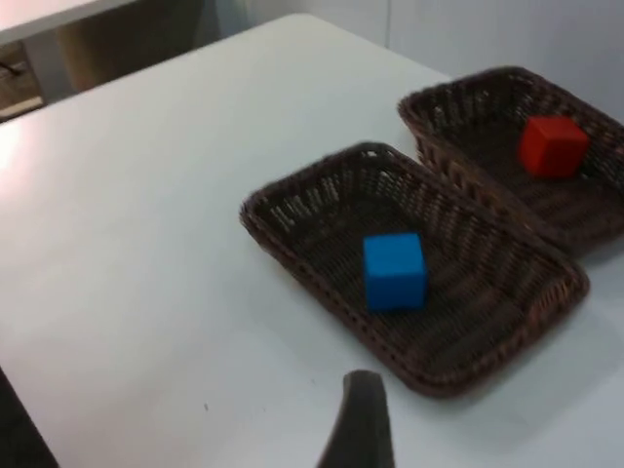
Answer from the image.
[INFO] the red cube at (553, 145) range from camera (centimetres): 63.7
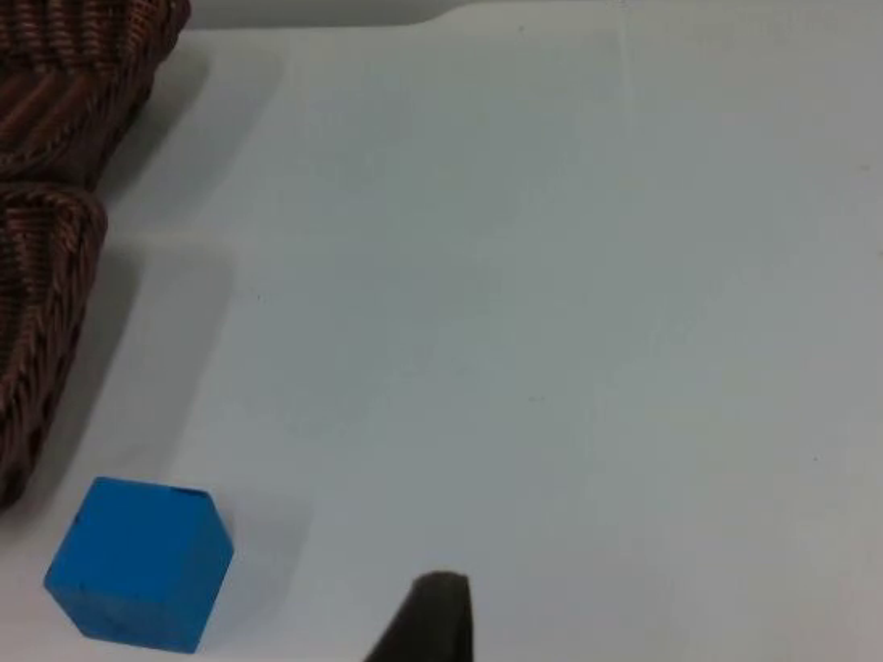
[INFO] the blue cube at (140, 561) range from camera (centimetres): 38.4
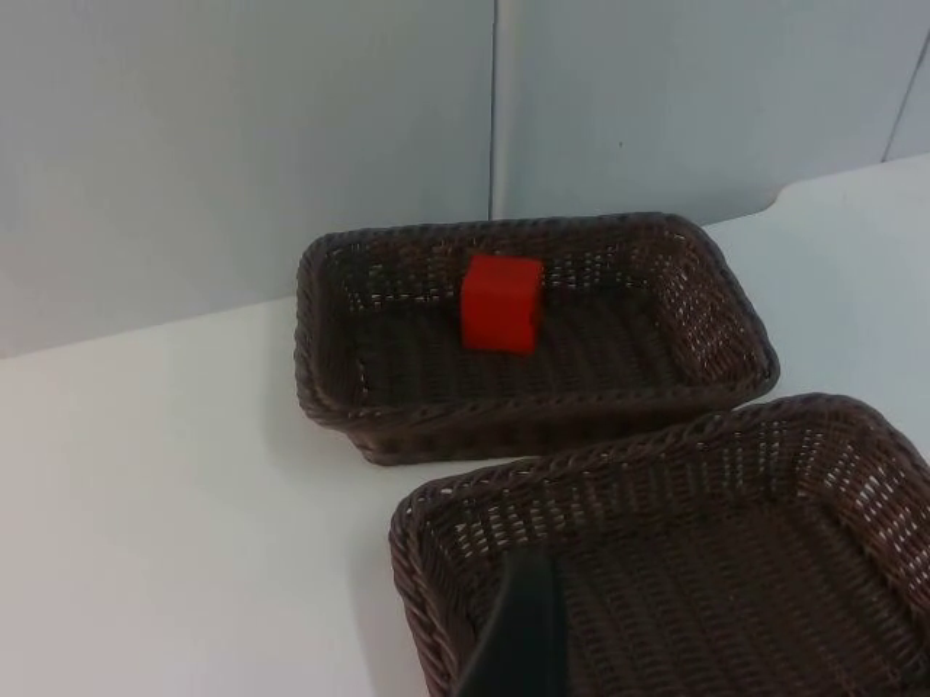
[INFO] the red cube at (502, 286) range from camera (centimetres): 59.4
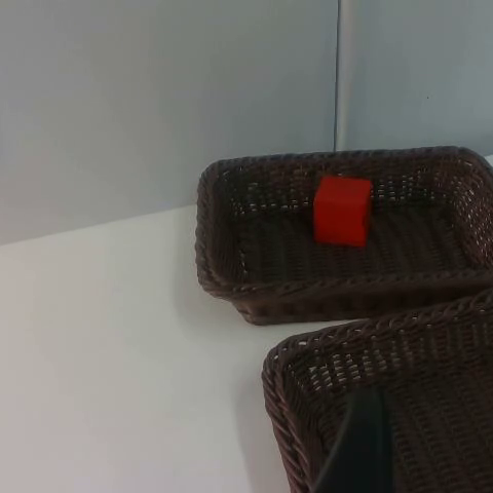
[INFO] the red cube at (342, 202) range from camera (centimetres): 58.8
